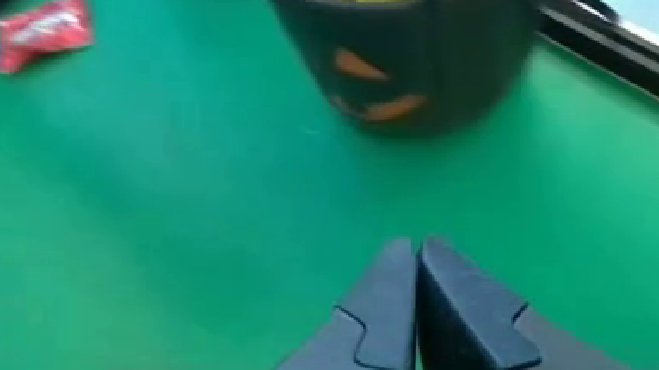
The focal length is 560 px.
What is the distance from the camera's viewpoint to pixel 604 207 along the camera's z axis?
1.012 ft

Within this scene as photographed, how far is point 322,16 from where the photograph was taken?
0.258 m

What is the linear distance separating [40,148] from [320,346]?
1.461 ft

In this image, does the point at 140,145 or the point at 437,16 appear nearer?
the point at 437,16

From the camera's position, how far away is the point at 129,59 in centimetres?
47.8

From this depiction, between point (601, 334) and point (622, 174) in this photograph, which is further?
point (622, 174)

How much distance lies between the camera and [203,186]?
389mm

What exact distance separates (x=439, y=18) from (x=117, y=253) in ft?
0.849

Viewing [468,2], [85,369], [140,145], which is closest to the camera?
[468,2]

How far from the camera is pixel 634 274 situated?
0.287 metres

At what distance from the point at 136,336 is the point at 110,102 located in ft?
0.660

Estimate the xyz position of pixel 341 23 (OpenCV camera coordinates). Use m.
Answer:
(0.006, -0.075, 0.257)

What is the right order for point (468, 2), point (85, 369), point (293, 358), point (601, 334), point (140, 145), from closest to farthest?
1. point (293, 358)
2. point (468, 2)
3. point (601, 334)
4. point (85, 369)
5. point (140, 145)

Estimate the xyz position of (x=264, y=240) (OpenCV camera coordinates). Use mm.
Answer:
(-40, 34, 356)

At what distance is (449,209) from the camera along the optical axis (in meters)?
0.334

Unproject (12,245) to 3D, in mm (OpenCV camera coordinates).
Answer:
(-220, 42, 404)

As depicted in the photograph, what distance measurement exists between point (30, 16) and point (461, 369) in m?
0.573

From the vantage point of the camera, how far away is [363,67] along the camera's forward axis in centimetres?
29.0

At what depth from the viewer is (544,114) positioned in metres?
0.349

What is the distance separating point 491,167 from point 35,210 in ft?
1.057

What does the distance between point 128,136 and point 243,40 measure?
0.118 m

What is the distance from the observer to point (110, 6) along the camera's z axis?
0.523 meters

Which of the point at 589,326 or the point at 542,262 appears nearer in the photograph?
the point at 589,326
